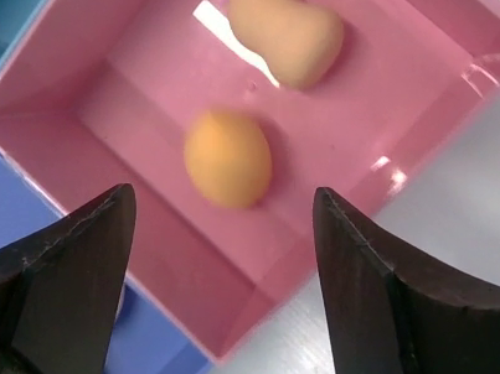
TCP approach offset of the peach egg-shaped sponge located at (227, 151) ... 5.4 cm
